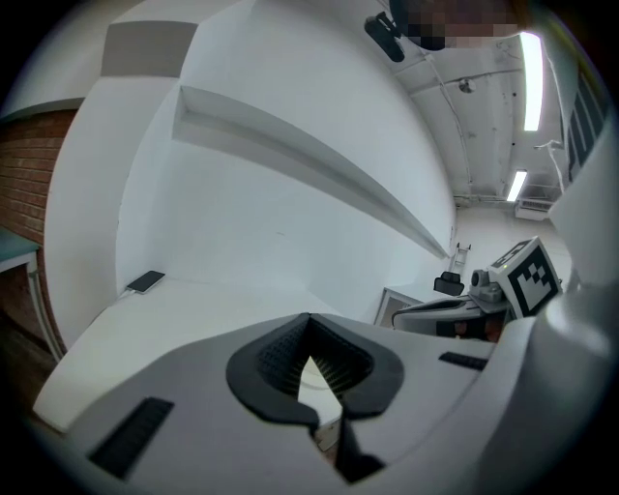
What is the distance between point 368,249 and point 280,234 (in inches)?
28.29

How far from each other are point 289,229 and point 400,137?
124.4 cm

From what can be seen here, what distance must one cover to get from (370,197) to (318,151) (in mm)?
582

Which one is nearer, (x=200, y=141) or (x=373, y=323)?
(x=200, y=141)

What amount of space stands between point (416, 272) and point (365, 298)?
1301mm

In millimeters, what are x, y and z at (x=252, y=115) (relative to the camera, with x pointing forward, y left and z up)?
(436, 216, 491)

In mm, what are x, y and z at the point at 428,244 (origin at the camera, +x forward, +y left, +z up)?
(2081, -2043, -26)

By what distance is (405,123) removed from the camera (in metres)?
1.032

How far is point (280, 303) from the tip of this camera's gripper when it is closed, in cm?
52.5

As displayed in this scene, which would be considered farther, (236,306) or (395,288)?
(395,288)

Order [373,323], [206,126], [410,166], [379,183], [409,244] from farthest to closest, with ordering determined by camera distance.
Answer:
[409,244] → [373,323] → [410,166] → [379,183] → [206,126]

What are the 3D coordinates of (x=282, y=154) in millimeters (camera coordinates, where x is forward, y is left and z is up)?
(627, 124, 421)

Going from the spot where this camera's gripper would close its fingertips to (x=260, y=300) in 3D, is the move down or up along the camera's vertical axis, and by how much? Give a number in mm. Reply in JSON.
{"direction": "down", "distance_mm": 182}

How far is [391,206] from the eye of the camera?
3.732 feet

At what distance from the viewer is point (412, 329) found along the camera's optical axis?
0.135 metres

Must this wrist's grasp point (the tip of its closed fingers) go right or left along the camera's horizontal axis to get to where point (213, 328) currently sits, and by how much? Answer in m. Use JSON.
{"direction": "left", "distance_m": 0.268}

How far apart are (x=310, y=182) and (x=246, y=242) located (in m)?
0.444

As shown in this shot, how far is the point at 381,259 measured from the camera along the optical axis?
1211 millimetres

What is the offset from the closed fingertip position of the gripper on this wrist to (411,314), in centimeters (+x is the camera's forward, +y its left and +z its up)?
(3.4, -11.5, -3.4)

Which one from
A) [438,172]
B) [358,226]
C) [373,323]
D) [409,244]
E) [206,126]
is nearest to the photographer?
[206,126]

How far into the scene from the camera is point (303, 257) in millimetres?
773

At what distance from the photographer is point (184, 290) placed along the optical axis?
42.5cm

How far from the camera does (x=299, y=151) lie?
0.660 metres

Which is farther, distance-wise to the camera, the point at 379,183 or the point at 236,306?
the point at 379,183

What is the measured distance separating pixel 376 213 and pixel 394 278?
2.647ft

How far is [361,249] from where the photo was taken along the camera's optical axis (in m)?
1.029

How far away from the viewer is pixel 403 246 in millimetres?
1455
